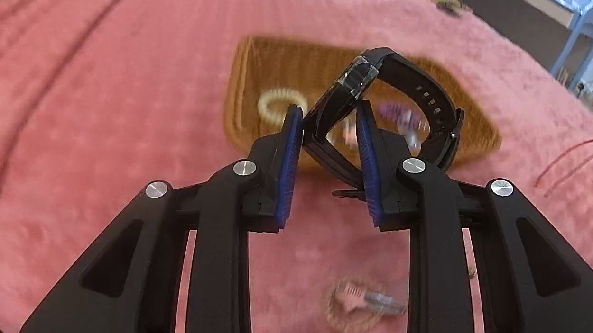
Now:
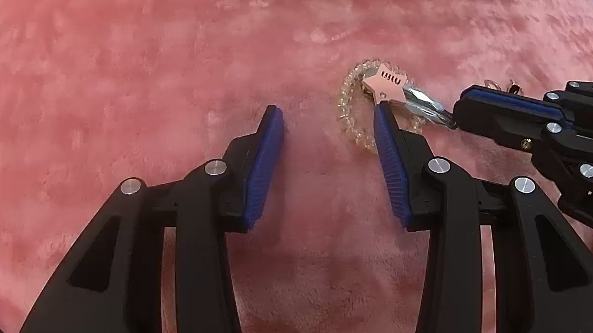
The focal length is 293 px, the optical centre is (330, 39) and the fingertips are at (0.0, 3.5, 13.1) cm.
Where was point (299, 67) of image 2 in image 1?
[298, 278]
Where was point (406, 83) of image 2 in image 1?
[372, 292]
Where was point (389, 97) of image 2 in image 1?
[354, 306]
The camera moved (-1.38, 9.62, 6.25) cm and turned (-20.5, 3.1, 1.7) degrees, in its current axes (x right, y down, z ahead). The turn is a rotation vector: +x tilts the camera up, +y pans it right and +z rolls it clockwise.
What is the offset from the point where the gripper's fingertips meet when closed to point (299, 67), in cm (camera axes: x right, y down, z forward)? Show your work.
In image 1: (298, 278)
Lens distortion: too large to triangulate
Estimated depth ≈ 15.0 cm
Right of the camera = (x - centre x) * depth / focal length = (299 - 330) * 15.0 / 293 = -1.6 cm
Down from the camera = (y - centre y) * depth / focal length = (67 - 39) * 15.0 / 293 = 1.4 cm
Offset = (right, down, depth) - fingertips = (-1.6, 1.4, 15.0) - (0.0, 3.5, 13.1) = (-1.6, -2.1, 1.9) cm
Would closing now pinch that exact spot? no
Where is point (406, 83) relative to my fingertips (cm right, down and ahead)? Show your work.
In image 1: (372, 292)
Lens distortion: too large to triangulate
Estimated depth ≈ 14.4 cm
Right of the camera ≈ 3.9 cm
Down from the camera ≈ 2.2 cm
Offset = (right, down, depth) - fingertips = (3.9, 2.2, 14.4) - (0.0, 3.5, 13.1) = (3.9, -1.3, 1.3) cm
Would closing now pinch that exact spot? no
